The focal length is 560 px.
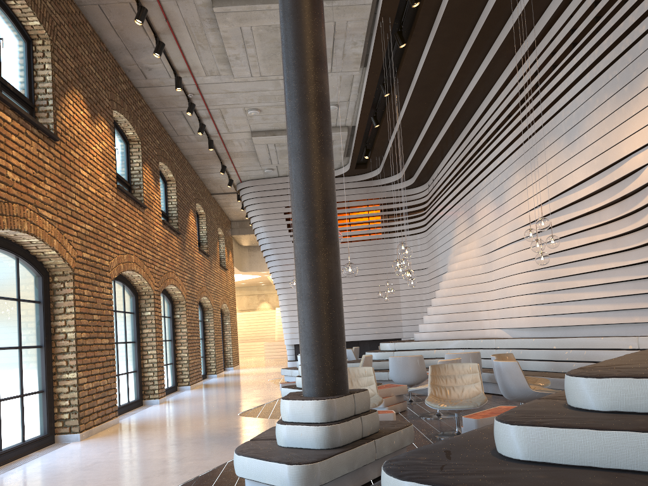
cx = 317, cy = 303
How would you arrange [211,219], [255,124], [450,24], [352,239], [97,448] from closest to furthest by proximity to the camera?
[97,448]
[450,24]
[255,124]
[352,239]
[211,219]

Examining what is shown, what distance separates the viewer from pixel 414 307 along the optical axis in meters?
16.5

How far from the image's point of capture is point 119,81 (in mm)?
9804

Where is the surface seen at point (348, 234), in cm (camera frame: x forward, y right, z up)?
(1711, 97, 211)

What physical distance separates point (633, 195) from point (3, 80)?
7.20m

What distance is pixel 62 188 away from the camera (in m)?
7.17

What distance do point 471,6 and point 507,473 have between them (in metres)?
7.69

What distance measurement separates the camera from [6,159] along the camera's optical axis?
587cm

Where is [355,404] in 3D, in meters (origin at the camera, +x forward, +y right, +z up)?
(4.44, 0.30, -0.81)

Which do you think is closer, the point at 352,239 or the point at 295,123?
the point at 295,123

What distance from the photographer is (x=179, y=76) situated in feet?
34.1

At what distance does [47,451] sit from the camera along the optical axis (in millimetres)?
6701

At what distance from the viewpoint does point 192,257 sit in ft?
49.8

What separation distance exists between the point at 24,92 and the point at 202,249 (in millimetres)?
10704

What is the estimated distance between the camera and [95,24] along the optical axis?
8557 mm

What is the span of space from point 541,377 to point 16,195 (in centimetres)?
722

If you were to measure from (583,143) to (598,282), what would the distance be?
1872mm

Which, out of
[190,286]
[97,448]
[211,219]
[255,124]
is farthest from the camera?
[211,219]

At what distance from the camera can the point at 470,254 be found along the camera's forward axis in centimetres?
1143

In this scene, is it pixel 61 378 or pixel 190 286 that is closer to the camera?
pixel 61 378

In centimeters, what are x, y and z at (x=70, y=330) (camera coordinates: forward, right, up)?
(731, -323, -35)

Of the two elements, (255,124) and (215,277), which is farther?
(215,277)

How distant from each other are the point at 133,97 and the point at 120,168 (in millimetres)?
1405
